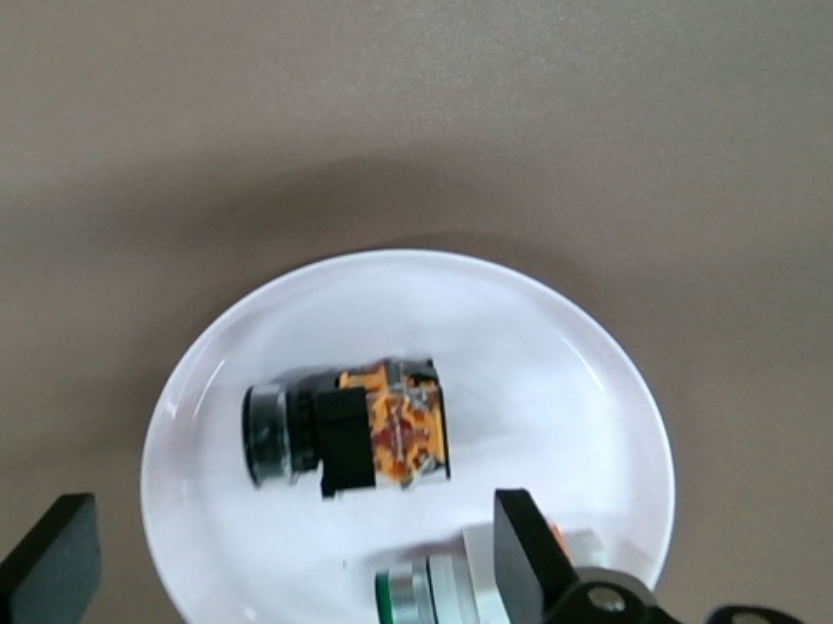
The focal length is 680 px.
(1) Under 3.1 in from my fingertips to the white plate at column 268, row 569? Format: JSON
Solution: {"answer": false}
